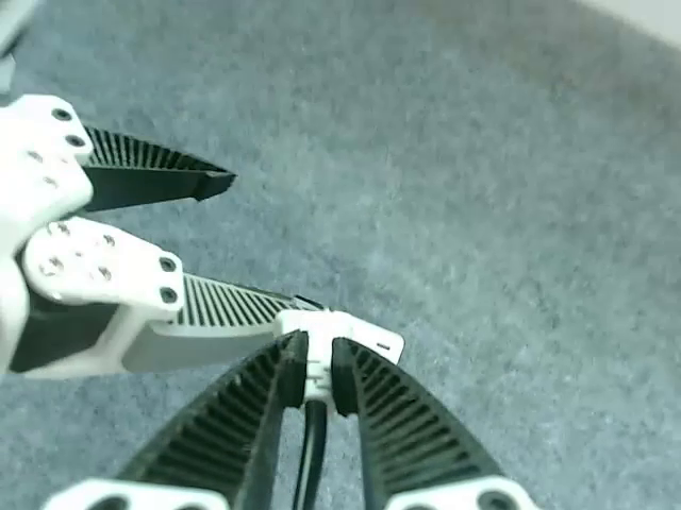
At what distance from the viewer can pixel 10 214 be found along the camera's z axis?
105mm

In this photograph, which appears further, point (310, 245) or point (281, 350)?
point (310, 245)

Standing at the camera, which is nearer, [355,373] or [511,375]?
[355,373]

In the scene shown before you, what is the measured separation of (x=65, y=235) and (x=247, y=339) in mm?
55

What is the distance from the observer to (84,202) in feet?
0.411

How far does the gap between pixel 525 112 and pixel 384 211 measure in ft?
0.418

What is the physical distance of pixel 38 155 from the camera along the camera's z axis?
12.2 cm

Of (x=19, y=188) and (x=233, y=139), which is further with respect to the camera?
(x=233, y=139)

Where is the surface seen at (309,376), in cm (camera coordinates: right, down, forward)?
(-1.1, 3.0, 12.0)

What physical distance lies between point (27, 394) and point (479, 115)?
0.302 m

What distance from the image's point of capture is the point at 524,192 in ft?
0.979

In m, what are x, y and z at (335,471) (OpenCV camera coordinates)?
(-0.008, 0.101, 0.227)

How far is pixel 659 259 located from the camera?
0.288 m

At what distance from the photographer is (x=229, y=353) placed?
5.60 inches

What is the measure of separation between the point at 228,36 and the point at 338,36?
0.248 ft

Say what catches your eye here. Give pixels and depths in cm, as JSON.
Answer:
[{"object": "white plug", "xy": [311, 380], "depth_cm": 12.0}]

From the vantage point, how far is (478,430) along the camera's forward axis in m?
0.239

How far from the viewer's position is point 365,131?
306 millimetres
